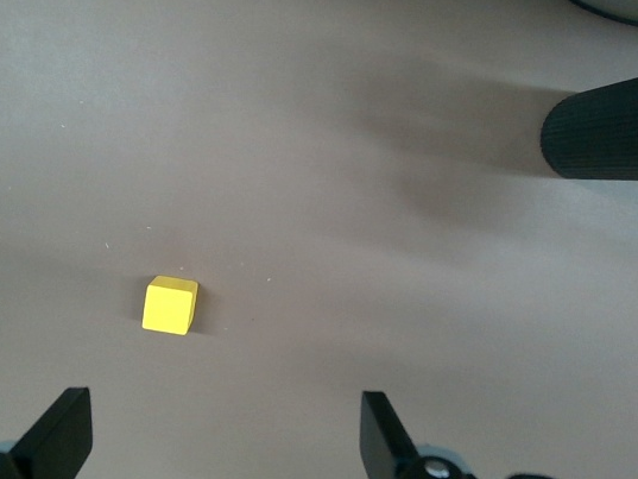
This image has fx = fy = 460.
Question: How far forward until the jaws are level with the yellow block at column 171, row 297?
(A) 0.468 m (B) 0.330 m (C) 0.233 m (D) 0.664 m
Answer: B

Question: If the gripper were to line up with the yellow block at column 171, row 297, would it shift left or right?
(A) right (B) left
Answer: B

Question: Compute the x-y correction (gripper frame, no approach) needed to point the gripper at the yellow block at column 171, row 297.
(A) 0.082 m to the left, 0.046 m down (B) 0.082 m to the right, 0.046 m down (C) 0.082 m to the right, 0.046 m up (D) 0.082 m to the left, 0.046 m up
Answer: A

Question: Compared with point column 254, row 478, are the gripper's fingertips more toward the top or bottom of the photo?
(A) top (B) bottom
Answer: A

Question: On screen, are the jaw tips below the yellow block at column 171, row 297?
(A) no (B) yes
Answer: B

